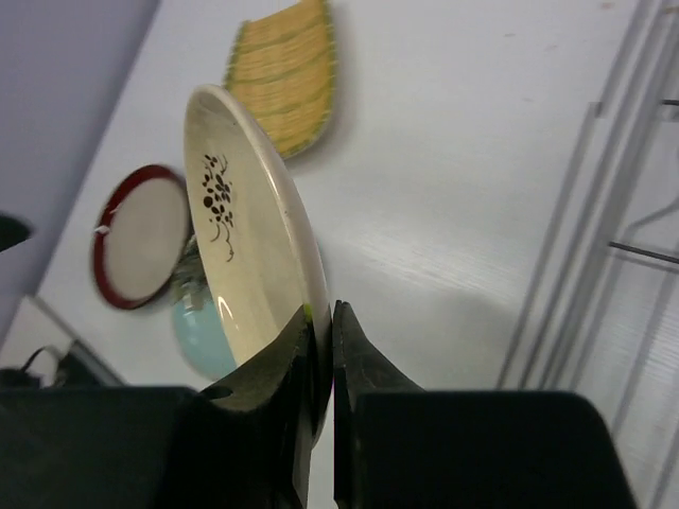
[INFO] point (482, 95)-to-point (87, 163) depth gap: 13.4 in
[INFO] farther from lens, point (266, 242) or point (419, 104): point (419, 104)
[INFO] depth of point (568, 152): 13.1 in
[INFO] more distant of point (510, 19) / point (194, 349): point (194, 349)
